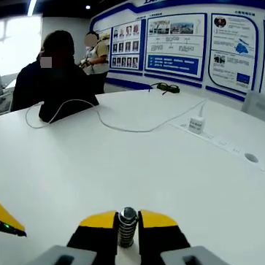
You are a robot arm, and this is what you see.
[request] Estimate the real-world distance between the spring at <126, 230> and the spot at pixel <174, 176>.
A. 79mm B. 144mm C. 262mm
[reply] B
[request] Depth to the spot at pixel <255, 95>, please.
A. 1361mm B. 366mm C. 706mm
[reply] C
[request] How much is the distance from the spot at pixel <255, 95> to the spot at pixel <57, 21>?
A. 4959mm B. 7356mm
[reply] A
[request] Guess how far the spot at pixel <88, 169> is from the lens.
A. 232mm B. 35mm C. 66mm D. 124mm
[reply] A
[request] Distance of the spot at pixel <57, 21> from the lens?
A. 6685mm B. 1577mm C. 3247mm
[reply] C
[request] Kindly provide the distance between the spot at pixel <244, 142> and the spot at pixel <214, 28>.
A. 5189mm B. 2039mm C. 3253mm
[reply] B
